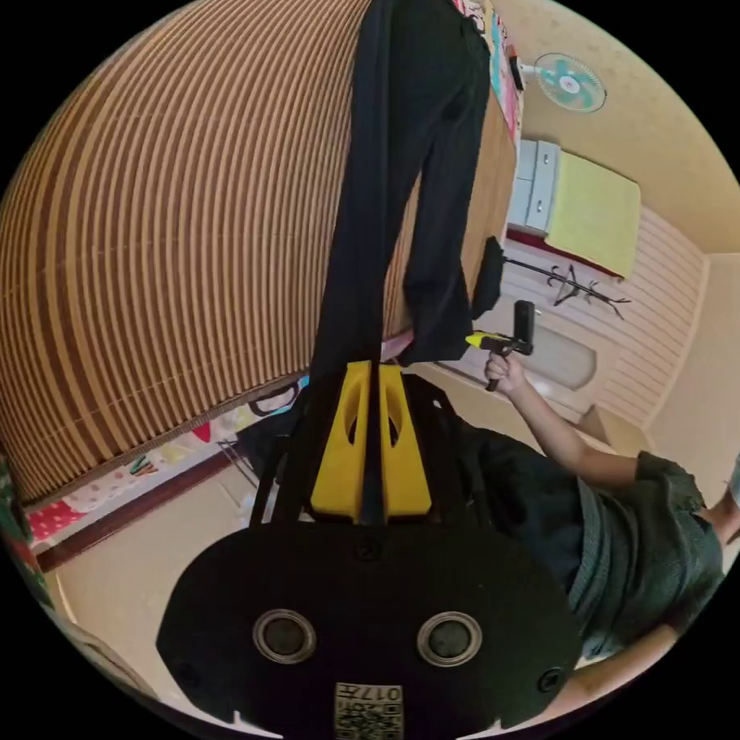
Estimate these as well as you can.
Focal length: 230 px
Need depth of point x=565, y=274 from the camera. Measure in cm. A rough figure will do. 172 cm
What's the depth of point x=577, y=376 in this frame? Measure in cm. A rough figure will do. 212 cm
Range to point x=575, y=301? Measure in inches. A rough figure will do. 72 in
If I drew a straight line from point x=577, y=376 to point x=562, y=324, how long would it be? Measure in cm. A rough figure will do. 72 cm
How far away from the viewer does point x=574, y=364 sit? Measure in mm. 2103 mm
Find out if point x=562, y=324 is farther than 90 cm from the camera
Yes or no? yes
